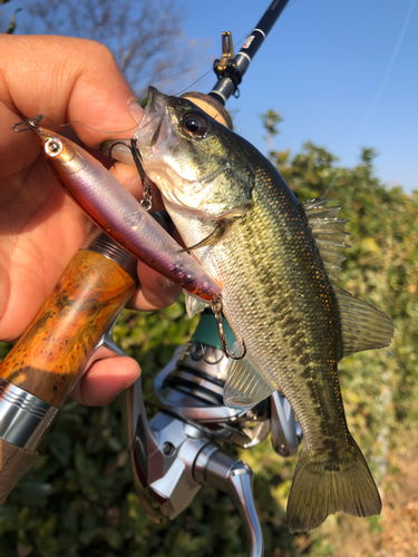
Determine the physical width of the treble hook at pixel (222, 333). 1.2 centimetres
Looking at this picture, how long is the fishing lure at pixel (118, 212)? 6.4 centimetres
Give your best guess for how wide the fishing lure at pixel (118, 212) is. 1.1 centimetres
